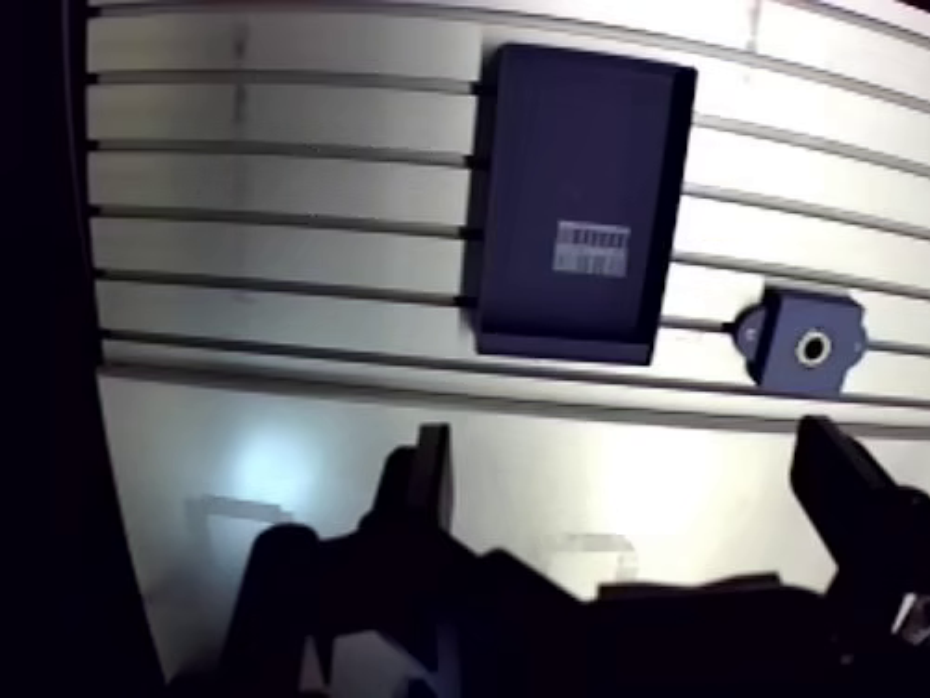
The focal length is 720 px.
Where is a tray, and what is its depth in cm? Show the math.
Pixel: (544, 132)
Edge pixels: (556, 360), (590, 53)
Size in pixels = √((590 − 556)² + (360 − 53)²) = 309 px
Actual size ≈ 21.0 cm
Depth = focal length × actual size / size in pixels = 720 × 21.0 / 309 = 48.9 cm
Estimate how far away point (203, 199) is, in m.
0.465
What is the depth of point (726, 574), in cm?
61.3
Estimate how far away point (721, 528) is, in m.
0.589
